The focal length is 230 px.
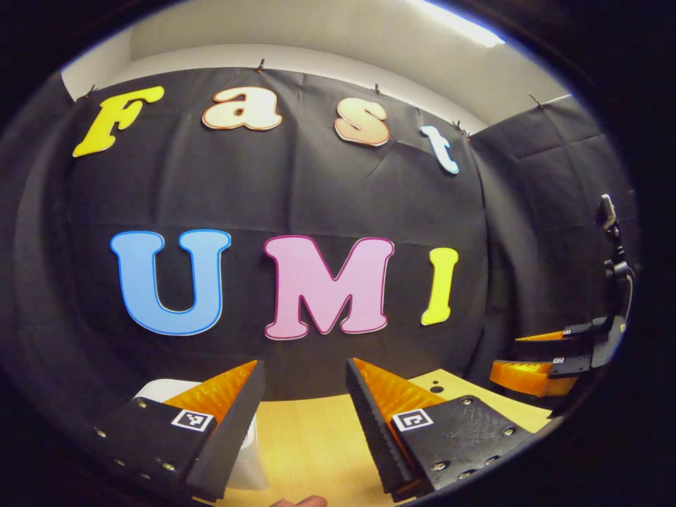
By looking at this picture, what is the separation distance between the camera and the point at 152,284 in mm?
419

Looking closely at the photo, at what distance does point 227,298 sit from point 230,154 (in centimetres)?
44.0

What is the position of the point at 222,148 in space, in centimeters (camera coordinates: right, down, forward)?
(-30.4, -33.5, 50.1)

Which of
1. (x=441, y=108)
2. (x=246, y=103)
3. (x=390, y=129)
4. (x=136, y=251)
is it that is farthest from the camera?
(x=441, y=108)

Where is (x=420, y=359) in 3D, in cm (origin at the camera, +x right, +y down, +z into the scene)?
(32.4, 43.8, 71.8)

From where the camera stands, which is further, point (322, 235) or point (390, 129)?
point (390, 129)

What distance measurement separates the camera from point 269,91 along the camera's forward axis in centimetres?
55.0

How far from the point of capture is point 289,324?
1.821 feet

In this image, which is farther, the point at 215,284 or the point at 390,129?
the point at 390,129

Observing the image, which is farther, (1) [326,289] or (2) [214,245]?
(1) [326,289]

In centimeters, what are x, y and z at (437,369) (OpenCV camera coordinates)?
(44.2, 53.9, 76.9)

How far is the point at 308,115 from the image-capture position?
0.597 m

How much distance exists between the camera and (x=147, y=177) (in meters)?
0.413

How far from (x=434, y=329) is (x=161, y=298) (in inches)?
34.40

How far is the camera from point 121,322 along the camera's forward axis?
377 millimetres

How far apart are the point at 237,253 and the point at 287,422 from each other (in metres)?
0.605

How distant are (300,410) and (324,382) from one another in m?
0.148

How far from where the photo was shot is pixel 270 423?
18.74 inches

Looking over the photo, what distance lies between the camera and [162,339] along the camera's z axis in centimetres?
42.9

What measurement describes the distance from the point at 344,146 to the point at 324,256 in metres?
0.398

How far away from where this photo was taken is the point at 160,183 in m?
0.430

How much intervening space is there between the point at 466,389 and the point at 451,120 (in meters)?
1.406

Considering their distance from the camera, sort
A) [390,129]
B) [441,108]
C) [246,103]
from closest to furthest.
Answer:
[246,103], [390,129], [441,108]
